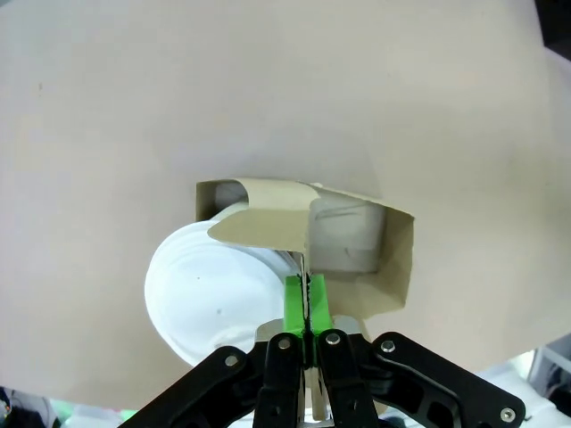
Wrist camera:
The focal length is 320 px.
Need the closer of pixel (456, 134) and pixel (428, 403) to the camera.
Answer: Pixel (428, 403) sits closer.
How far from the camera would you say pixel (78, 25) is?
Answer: Estimated at 29.1 cm.
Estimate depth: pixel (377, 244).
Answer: It's roughly 34.3 cm from the lens.
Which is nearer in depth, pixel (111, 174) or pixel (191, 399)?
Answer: Pixel (191, 399), it seems.
